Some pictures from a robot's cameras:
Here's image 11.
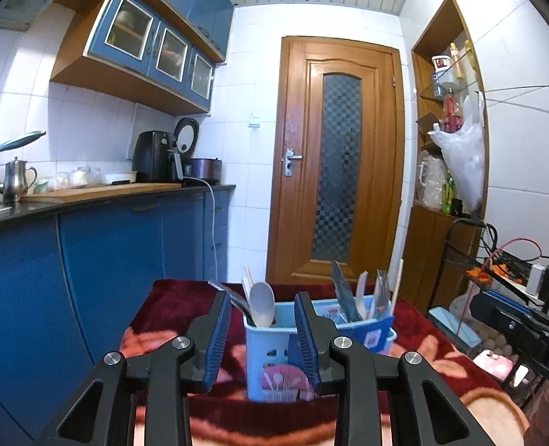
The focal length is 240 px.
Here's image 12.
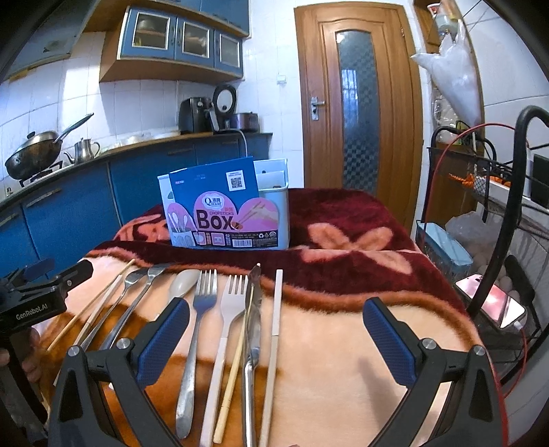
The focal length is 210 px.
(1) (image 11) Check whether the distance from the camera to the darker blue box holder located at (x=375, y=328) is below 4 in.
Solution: No
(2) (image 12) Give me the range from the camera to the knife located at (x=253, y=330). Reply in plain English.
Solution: Somewhere near 6.3 in.
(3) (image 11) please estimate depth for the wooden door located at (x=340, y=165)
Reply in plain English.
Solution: It's 57.0 in away.
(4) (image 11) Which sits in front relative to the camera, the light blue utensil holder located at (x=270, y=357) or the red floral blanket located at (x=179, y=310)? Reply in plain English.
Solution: The light blue utensil holder is closer.
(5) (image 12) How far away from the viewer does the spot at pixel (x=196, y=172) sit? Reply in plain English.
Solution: 9.5 in or so.
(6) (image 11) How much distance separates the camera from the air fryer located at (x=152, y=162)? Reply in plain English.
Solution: About 40.4 in from the camera.
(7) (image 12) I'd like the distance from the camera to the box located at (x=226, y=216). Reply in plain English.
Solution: 10.2 in, roughly.
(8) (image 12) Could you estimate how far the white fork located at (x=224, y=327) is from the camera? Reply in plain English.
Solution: The camera is 6.3 in from the white fork located at (x=224, y=327).
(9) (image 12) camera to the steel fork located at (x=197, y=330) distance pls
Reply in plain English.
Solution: The camera is 6.2 in from the steel fork located at (x=197, y=330).
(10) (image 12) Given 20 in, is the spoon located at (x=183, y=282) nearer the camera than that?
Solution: Yes
